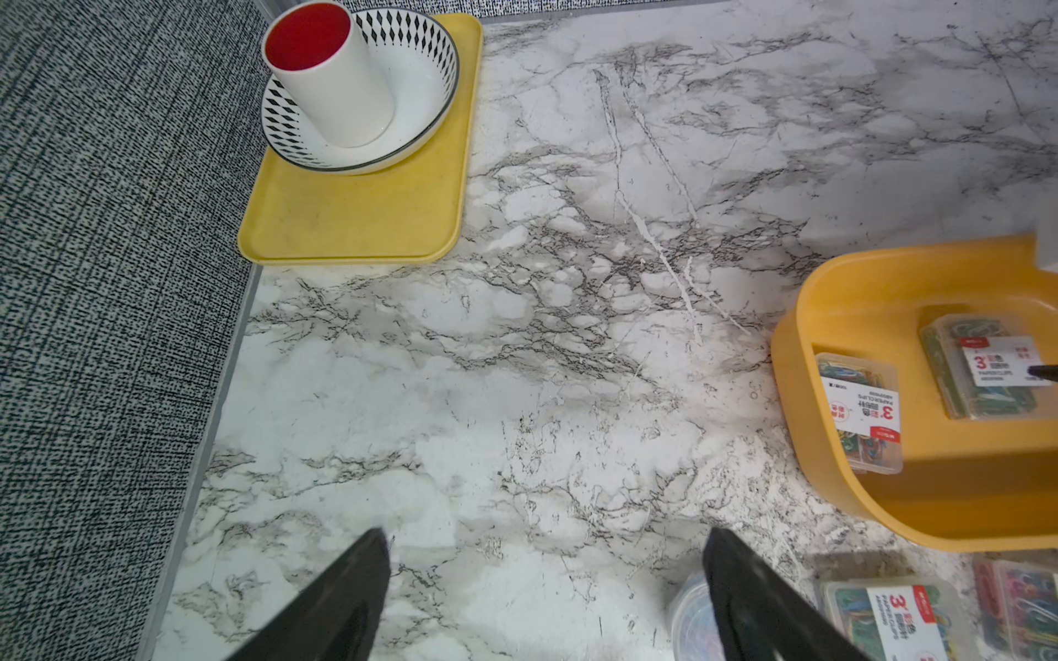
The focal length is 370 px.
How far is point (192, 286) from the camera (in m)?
0.355
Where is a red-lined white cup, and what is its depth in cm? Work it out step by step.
Location: (314, 49)
Opposite edges: (291, 95), (369, 54)
Size in the image = √((369 − 291)² + (95 − 54)²) = 88 px
True size ≈ 7.5 cm
Depth = focal length × true size ÷ size in the image = 370 × 7.5 ÷ 88 = 31.5 cm
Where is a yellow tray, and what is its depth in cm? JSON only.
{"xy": [387, 216], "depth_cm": 35.3}
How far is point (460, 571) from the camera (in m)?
0.260
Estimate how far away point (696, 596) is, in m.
0.082
